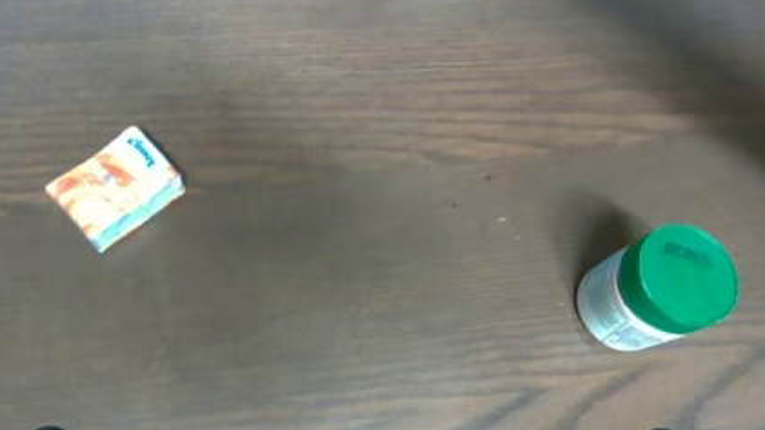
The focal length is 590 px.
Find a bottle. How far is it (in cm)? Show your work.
Position in the image: (658, 291)
Opposite edges: (586, 325), (729, 254)
Span in pixels = √((729 - 586)² + (325 - 254)²) = 160 px
Physical span ≈ 10.1 cm
Depth = focal length · physical span / span in pixels = 590 · 10.1 / 160 = 37.2 cm
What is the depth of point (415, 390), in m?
0.401
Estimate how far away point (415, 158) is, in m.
0.461
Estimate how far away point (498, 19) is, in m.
0.518
